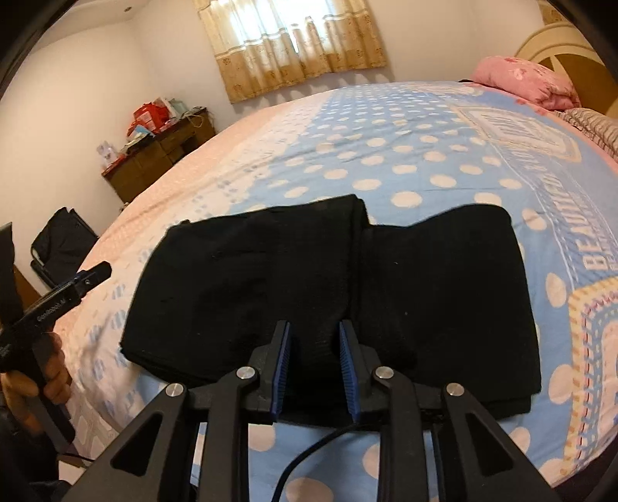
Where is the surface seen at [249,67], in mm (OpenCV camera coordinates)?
(-580, -1867, 1604)

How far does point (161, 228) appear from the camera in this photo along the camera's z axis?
14.18 inches

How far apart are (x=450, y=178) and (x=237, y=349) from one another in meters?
0.272

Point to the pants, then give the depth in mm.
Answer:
(328, 293), 134 mm

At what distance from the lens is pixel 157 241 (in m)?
0.328

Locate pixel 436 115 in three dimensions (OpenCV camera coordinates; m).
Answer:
(0.280, -0.336, 0.399)

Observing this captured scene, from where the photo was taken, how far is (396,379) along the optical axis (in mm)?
70

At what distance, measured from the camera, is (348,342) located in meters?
0.096

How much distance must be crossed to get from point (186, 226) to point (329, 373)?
198 millimetres

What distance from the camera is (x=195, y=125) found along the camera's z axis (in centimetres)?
188.3

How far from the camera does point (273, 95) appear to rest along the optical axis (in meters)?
1.868

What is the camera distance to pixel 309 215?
0.584 ft

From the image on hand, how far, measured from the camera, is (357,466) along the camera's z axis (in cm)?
10.5

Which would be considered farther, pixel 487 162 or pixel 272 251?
pixel 487 162

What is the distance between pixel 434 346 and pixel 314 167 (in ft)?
0.978

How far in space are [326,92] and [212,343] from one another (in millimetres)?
1468

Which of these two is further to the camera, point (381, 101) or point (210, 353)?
point (381, 101)

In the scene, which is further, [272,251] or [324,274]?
[272,251]
